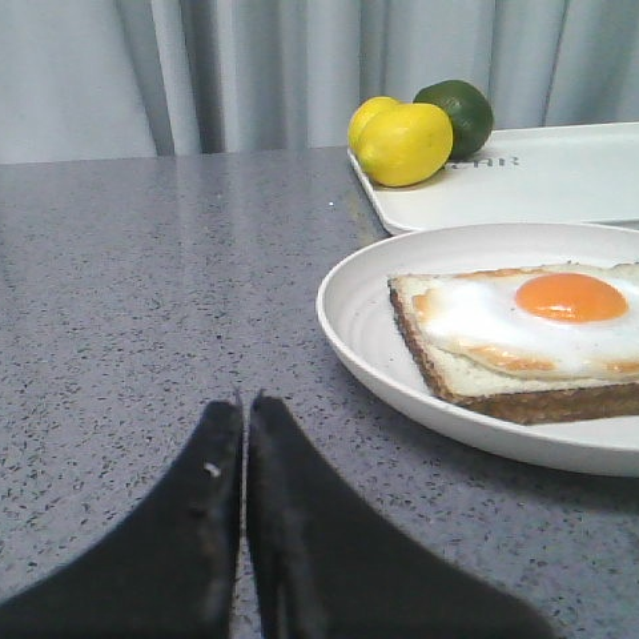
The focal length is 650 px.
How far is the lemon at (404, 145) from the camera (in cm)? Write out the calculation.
True size ≈ 7.2 cm
Edges: (357, 145), (451, 145)
Size in pixels = 451 − 357 = 94 px
Distance from the camera = focal length × true size ÷ size in pixels = 650 × 7.2 ÷ 94 = 49.8 cm
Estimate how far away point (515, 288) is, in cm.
28.8
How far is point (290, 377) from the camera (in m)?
0.282
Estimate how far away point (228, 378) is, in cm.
28.6
